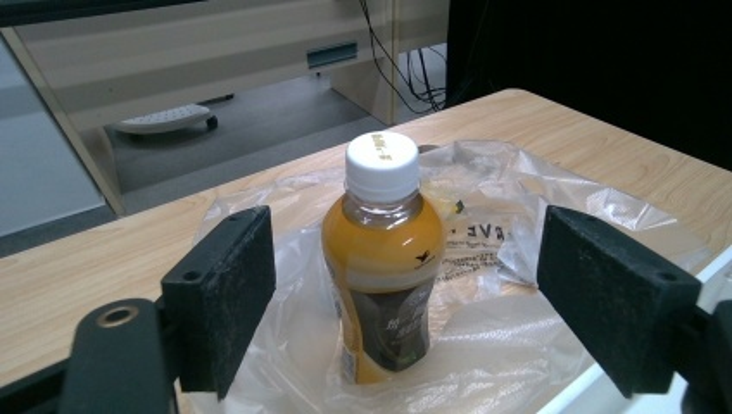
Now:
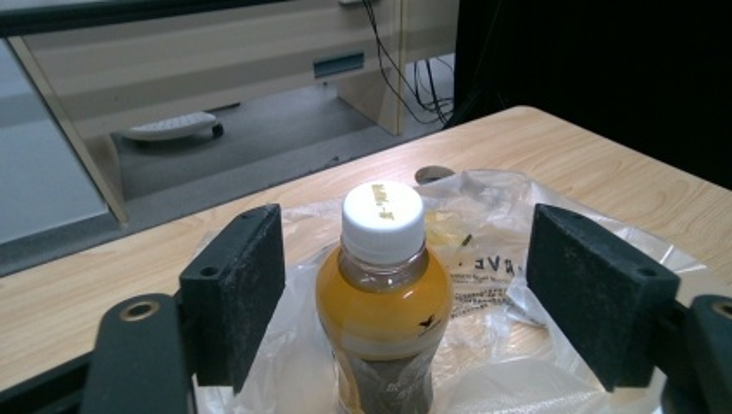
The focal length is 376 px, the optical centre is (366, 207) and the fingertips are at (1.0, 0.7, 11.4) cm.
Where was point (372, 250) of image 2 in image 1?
[373, 189]
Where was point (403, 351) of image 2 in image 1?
[401, 283]
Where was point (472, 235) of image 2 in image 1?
[464, 204]
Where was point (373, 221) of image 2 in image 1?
[374, 162]
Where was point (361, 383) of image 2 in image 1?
[364, 320]
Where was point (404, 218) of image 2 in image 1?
[401, 159]
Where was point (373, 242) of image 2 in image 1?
[375, 180]
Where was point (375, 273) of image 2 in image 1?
[376, 212]
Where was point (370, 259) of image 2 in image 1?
[371, 198]
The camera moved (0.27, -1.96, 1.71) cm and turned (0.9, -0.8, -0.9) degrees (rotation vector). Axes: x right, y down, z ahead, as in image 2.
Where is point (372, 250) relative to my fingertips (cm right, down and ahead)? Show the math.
Match in image 1: (373, 189)
Lens distortion: small
Without the rotation = (373, 189) rotated by (-0.9, 0.8, 0.9) degrees = (378, 195)
Disparity in y = 195 − 250 = -55 px
Pixels from centre = 195 − 207 = -12 px
Depth = (focal length × move down − pixels from centre × move ahead) / disparity = (376 × (-1.96) − (-12) × 1.71) / (-55) = (-736.96 − (-20.52)) / (-55) = -716.44 / (-55) = 13.0 cm
Right of the camera = (x − centre x) × depth / focal length = (372 − 366) × 13.0 / 376 = 0.2 cm
Down from the camera = (y − centre y) × depth / focal length = (250 − 207) × 13.0 / 376 = 1.5 cm
From the fingertips = (right, down, depth) − fingertips = (0.2, 1.5, 13.0) − (1.0, 0.7, 11.4) = (-0.8, 0.8, 1.6) cm
If I closed now, would that point be between the fingertips? maybe
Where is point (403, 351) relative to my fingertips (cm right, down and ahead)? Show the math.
Match in image 1: (401, 283)
Lens distortion: small
Without the rotation = (401, 283) rotated by (-0.9, 0.8, 0.9) degrees = (405, 290)
Disparity in y = 290 − 351 = -61 px
Pixels from centre = 290 − 207 = 83 px
Depth = (focal length × move down − pixels from centre × move ahead) / disparity = (376 × (-1.96) − 83 × 1.71) / (-61) = (-736.96 − 141.93) / (-61) = -878.89 / (-61) = 14.4 cm
Right of the camera = (x − centre x) × depth / focal length = (403 − 366) × 14.4 / 376 = 1.4 cm
Down from the camera = (y − centre y) × depth / focal length = (351 − 207) × 14.4 / 376 = 5.5 cm
From the fingertips = (right, down, depth) − fingertips = (1.4, 5.5, 14.4) − (1.0, 0.7, 11.4) = (0.4, 4.8, 3.0) cm
If I closed now, would that point be between the fingertips? no
